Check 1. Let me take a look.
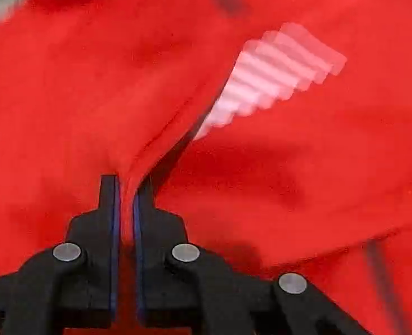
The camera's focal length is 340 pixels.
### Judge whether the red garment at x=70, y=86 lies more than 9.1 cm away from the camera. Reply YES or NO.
YES

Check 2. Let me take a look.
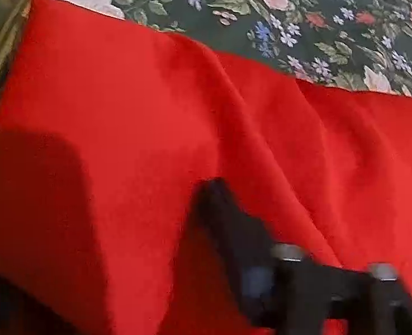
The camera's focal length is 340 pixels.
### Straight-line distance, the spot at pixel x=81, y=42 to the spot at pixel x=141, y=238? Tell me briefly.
Straight line: 6.5 cm.

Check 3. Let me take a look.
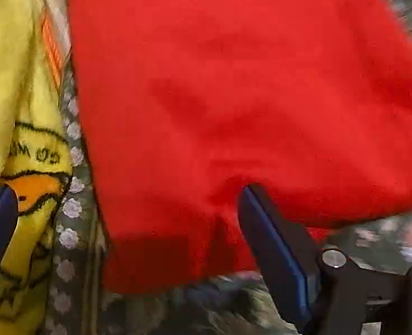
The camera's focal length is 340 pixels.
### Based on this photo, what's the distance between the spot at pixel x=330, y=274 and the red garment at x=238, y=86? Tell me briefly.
Best guess: 11.4 cm.

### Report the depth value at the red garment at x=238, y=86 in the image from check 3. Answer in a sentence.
The camera is 17.0 cm from the red garment at x=238, y=86 in the image from check 3.

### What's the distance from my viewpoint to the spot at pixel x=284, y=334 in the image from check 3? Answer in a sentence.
It's 16.9 cm away.

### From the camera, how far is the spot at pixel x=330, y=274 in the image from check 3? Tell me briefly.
7.9 cm or so.

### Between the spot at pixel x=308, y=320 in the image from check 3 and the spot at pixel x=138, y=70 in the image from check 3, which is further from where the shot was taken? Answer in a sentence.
The spot at pixel x=138, y=70 in the image from check 3 is farther.

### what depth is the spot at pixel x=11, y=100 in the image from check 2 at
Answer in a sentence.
I'd estimate 8.4 cm.

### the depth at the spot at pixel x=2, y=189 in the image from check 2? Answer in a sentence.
Its depth is about 7.7 cm.

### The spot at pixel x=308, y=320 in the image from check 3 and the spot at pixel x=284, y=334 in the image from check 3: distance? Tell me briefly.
Approximately 11.1 cm.

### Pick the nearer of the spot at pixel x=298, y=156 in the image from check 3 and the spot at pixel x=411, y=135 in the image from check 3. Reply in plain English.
The spot at pixel x=298, y=156 in the image from check 3, it seems.

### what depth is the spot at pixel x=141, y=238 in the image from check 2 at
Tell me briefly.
Looks like 8.9 cm.

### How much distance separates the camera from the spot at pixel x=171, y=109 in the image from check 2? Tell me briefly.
10.9 cm, roughly.

